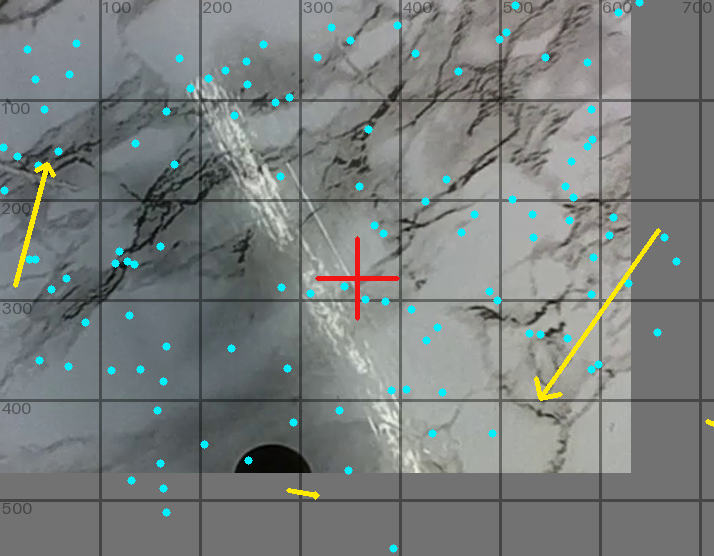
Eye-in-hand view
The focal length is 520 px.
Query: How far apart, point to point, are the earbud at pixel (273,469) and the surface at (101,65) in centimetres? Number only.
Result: 10.7
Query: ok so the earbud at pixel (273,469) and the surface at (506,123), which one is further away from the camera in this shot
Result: surface at (506,123)
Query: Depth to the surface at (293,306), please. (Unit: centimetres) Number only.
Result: 12.2
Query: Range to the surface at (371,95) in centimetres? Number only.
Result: 12.9
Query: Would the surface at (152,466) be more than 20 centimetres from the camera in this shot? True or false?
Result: false
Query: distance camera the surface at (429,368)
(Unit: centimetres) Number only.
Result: 12.4
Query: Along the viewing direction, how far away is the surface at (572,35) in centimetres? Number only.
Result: 13.7
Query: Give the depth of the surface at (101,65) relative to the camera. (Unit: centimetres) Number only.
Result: 12.3
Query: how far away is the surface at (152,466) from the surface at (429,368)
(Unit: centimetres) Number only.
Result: 7.3
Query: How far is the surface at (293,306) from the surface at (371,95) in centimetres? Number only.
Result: 5.7
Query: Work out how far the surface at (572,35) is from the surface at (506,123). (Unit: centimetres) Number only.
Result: 4.1
